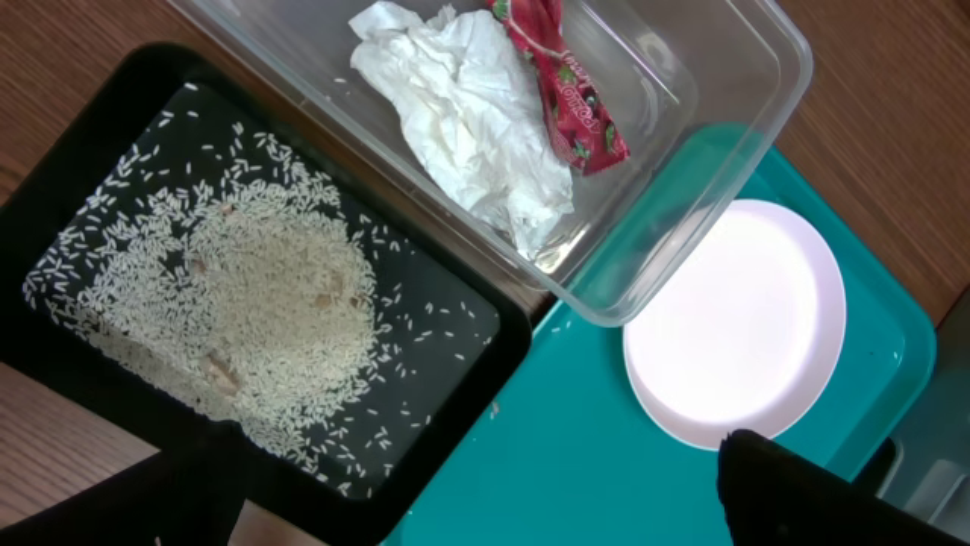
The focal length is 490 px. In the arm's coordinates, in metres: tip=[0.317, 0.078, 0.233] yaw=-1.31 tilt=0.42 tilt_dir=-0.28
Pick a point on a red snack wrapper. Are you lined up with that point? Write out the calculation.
Red snack wrapper: at (591, 149)
Going straight down, the gripper lands at: (405, 290)
Error right in the picture ≈ 0.104 m
Error up in the picture ≈ 0.088 m
Picture right, in the arm's axes = (cos(yaw), sin(yaw)) = (cos(-1.31), sin(-1.31)) = (0.258, -0.966)
Picture up, in the arm's axes = (-sin(yaw), cos(yaw)) = (0.966, 0.258)
Move = error right × picture right + error up × picture up = 0.104 × (0.258, -0.966) + 0.088 × (0.966, 0.258) = (0.112, -0.078) m
Target = tip + move = (0.317, 0.078) + (0.112, -0.078) = (0.429, 0.000) m
Distance to move = √(0.112² + (-0.078)²) = 0.136 m
Lined up (within 0.02 m)? 0.136 ≥ 0.02, so no
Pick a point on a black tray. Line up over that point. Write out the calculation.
Black tray: at (41, 349)
Going straight down, the gripper lands at: (405, 290)
Error right in the picture ≈ -0.211 m
Error up in the picture ≈ -0.031 m
Picture right, in the arm's axes = (cos(yaw), sin(yaw)) = (cos(-1.31), sin(-1.31)) = (0.258, -0.966)
Picture up, in the arm's axes = (-sin(yaw), cos(yaw)) = (0.966, 0.258)
Move = error right × picture right + error up × picture up = -0.211 × (0.258, -0.966) + (-0.031) × (0.966, 0.258) = (-0.084, 0.196) m
Target = tip + move = (0.317, 0.078) + (-0.084, 0.196) = (0.233, 0.274) m
Distance to move = √((-0.084)² + 0.196²) = 0.213 m
Lined up before moving (within 0.02 m)? 0.213 ≥ 0.02, so no
